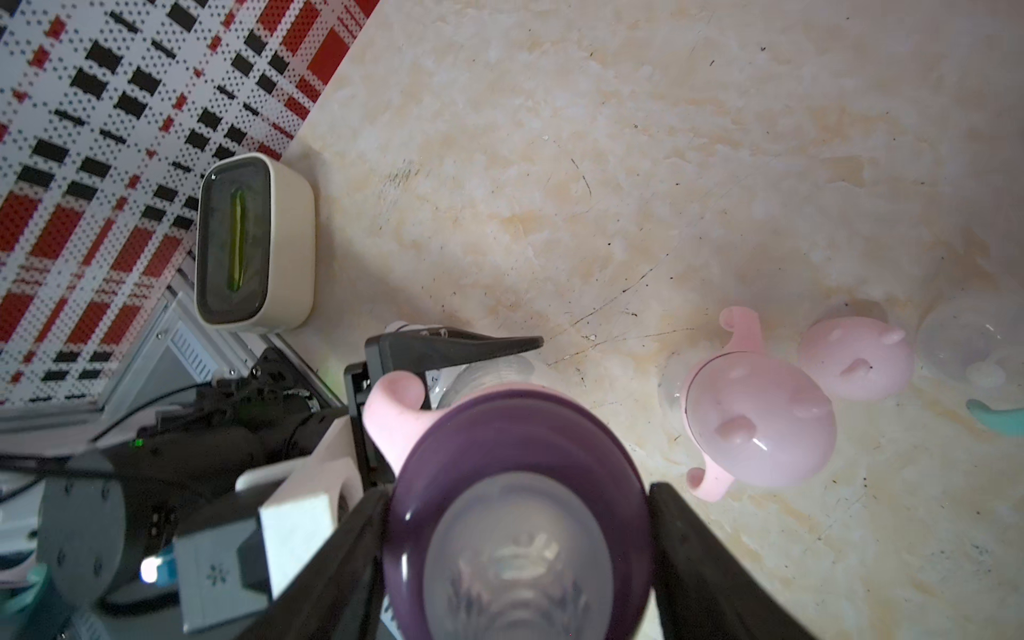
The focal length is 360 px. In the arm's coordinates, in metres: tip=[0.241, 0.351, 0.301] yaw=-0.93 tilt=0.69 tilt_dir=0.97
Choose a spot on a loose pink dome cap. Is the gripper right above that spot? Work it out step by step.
Loose pink dome cap: pixel (855, 358)
Going straight down, the gripper lands at: (590, 420)
Gap right in the picture ~ 0.209 m
Gap up in the picture ~ 0.053 m
Picture right, in the arm's axes = (cos(yaw), sin(yaw)) = (cos(-0.93), sin(-0.93)) = (0.598, -0.802)
Picture up, in the arm's axes = (-sin(yaw), cos(yaw)) = (0.802, 0.598)
Move = gap right * picture right + gap up * picture up = 0.209 * (0.598, -0.802) + 0.053 * (0.802, 0.598) = (0.167, -0.136) m
Target = tip + move = (0.241, 0.351) + (0.167, -0.136) = (0.408, 0.215) m
Distance to move = sqrt(0.167**2 + (-0.136)**2) = 0.215 m
Lined up (within 0.02 m)? 0.215 >= 0.02, so no
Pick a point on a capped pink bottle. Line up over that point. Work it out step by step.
Capped pink bottle: pixel (759, 421)
Going straight down, the gripper lands at: (590, 420)
Gap right in the picture ~ 0.094 m
Gap up in the picture ~ 0.017 m
Picture right, in the arm's axes = (cos(yaw), sin(yaw)) = (cos(-0.93), sin(-0.93)) = (0.598, -0.802)
Picture up, in the arm's axes = (-sin(yaw), cos(yaw)) = (0.802, 0.598)
Move = gap right * picture right + gap up * picture up = 0.094 * (0.598, -0.802) + 0.017 * (0.802, 0.598) = (0.070, -0.065) m
Target = tip + move = (0.241, 0.351) + (0.070, -0.065) = (0.311, 0.286) m
Distance to move = sqrt(0.070**2 + (-0.065)**2) = 0.096 m
Already lined up (within 0.02 m)? 0.096 >= 0.02, so no
